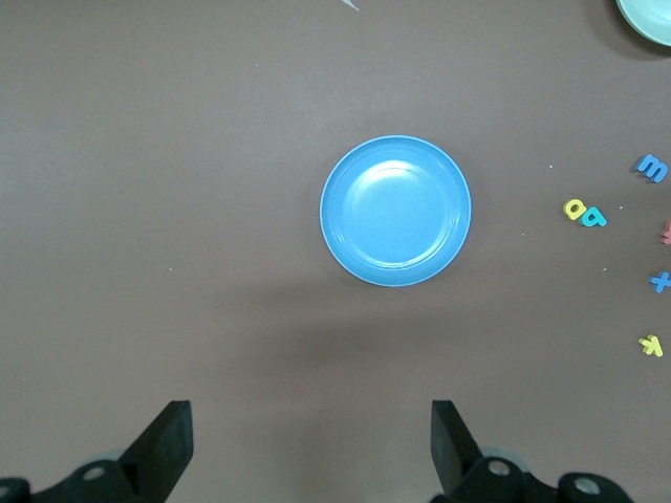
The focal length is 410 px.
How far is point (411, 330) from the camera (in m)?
0.581
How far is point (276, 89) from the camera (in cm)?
53.1
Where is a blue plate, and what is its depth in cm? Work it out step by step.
Location: (394, 212)
Opposite edges: (320, 210), (470, 210)
Apparent size = 470 - 320 = 150 px
Physical size ~ 19.5 cm
Depth = focal length * physical size / apparent size = 410 * 19.5 / 150 = 53.3 cm
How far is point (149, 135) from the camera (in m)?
0.544
